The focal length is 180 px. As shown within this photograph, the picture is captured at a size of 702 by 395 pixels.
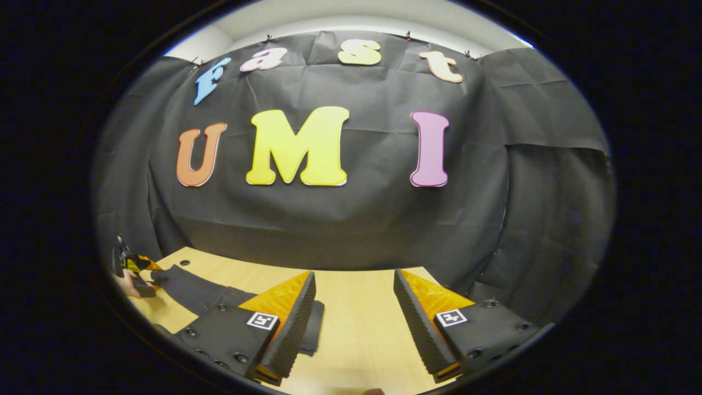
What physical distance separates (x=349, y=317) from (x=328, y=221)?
1.305 feet

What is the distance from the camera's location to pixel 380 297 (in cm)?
50.7

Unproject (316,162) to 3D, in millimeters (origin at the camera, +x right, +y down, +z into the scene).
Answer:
(-132, -165, 628)

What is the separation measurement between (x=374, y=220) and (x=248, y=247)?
55.8 cm

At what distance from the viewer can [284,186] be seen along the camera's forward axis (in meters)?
0.635

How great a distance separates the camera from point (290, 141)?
612mm

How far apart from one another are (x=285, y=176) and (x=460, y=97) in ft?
3.071

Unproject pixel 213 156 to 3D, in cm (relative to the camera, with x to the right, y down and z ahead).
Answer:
(-62.3, -23.2, 58.7)

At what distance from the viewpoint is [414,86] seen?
0.605m

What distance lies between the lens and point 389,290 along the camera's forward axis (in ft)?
1.793

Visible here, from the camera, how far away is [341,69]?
56.9cm

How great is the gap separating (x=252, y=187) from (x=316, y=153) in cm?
30.2

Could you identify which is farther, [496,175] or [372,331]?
[496,175]

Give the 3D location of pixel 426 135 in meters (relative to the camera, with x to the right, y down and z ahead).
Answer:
(0.303, -0.307, 0.639)

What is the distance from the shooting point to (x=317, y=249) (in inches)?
26.80

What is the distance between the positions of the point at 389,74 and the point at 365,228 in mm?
777

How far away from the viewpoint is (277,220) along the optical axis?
650 millimetres

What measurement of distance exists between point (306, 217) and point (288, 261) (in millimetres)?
244

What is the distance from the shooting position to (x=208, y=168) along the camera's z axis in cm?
58.9

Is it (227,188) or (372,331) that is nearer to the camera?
(372,331)

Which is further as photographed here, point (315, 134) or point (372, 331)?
point (315, 134)
